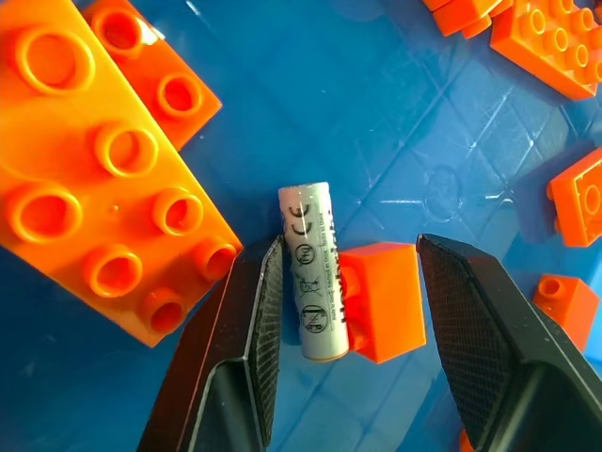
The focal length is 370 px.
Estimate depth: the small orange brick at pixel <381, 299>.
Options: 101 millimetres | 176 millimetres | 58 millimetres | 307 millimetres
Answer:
101 millimetres
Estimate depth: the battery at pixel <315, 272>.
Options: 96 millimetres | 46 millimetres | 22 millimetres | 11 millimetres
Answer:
96 millimetres
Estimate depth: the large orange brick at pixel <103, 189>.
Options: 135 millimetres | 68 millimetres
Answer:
68 millimetres
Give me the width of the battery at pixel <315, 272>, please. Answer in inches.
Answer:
0.5 inches
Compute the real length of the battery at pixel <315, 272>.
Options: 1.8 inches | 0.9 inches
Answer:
1.8 inches
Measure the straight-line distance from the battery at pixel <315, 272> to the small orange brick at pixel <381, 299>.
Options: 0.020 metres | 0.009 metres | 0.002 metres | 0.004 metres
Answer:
0.020 metres
